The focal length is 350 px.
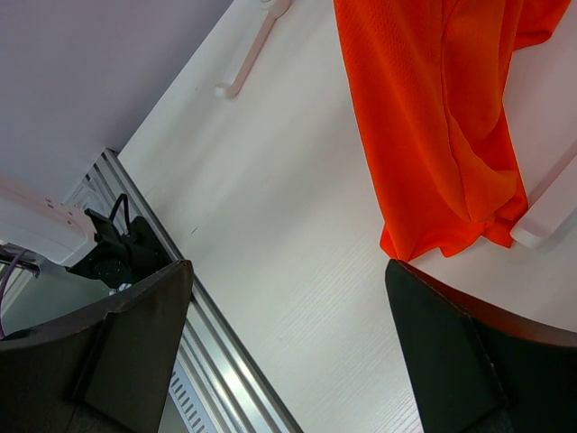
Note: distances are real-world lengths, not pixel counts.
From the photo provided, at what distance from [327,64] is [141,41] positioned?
361 mm

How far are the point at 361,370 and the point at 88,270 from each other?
1.209ft

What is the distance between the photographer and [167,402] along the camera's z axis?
0.508m

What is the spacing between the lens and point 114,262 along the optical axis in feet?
1.572

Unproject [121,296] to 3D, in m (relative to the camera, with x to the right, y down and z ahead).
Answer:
(-0.050, 0.022, 0.102)

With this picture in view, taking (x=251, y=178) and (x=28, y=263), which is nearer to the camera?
(x=251, y=178)

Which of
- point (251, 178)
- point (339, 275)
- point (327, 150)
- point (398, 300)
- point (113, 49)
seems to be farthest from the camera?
point (113, 49)

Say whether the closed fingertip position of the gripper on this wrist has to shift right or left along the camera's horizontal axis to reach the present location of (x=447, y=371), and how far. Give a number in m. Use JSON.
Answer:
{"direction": "right", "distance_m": 0.043}

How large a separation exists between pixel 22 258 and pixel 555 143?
0.921 meters

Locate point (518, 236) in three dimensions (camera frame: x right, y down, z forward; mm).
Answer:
(218, 16, 337)

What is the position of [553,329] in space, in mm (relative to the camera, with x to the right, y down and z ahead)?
(57, 24, 76)

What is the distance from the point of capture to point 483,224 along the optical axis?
345 mm

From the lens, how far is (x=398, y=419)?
0.367 meters

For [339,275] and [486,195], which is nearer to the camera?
[486,195]

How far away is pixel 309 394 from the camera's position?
1.366 feet

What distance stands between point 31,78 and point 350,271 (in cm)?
59.6

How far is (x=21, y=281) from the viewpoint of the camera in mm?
765

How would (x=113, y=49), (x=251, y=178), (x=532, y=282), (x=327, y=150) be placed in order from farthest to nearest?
(x=113, y=49) → (x=251, y=178) → (x=327, y=150) → (x=532, y=282)

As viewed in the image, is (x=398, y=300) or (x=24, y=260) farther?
(x=24, y=260)

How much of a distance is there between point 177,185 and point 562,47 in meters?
0.556

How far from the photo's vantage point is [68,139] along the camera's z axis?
67.3 centimetres

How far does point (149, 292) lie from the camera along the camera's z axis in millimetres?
106

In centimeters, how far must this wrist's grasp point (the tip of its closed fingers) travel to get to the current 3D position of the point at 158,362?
6.1

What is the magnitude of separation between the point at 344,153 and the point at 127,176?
44.1 cm

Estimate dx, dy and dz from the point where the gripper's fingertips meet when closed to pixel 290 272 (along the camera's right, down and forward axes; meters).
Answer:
(0.000, 0.050, 0.317)

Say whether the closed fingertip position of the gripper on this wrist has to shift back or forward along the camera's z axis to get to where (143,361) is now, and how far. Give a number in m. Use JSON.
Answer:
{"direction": "back", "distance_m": 0.047}

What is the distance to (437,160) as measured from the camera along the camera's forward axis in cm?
20.7
